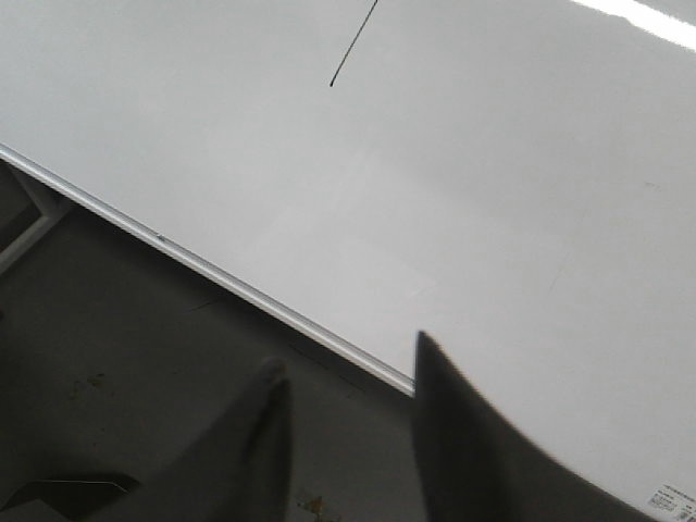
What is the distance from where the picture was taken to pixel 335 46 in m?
0.415

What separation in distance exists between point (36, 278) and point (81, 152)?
2.918ft

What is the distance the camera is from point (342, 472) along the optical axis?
112.8 centimetres

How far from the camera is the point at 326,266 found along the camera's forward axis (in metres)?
0.488

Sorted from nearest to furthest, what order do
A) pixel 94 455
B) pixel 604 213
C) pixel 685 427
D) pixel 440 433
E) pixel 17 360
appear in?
pixel 440 433 < pixel 604 213 < pixel 685 427 < pixel 94 455 < pixel 17 360

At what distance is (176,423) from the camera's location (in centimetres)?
115.5

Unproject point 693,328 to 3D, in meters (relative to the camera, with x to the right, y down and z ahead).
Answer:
(0.246, 0.057, 0.382)

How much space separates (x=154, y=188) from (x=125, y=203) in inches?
1.82

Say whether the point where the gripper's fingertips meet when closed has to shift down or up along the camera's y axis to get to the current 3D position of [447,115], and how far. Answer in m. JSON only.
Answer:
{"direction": "up", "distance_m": 0.131}

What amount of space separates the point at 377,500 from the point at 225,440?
1141 millimetres

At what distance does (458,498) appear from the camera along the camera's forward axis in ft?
0.244

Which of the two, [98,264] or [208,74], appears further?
[98,264]

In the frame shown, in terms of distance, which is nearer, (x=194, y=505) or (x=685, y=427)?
(x=194, y=505)

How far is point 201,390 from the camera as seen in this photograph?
119.2 centimetres

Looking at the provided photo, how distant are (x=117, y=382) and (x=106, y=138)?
0.811 meters

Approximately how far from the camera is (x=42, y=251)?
133.1 centimetres

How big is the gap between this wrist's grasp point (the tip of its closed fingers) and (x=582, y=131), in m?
0.316

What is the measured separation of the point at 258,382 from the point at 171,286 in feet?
4.179

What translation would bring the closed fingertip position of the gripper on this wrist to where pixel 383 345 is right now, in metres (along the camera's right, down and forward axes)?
(0.033, 0.057, 0.376)

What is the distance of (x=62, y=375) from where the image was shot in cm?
118.8

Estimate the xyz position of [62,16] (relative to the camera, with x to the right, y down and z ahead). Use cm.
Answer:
(-26.4, -21.7, 50.6)

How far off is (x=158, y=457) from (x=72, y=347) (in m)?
0.328

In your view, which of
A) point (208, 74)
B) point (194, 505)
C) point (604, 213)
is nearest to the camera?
point (194, 505)

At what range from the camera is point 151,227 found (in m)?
0.556

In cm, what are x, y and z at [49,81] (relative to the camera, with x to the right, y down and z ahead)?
(-29.5, -16.7, 54.0)

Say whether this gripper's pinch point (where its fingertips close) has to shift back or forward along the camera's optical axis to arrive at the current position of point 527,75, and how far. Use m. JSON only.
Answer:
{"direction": "forward", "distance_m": 0.251}
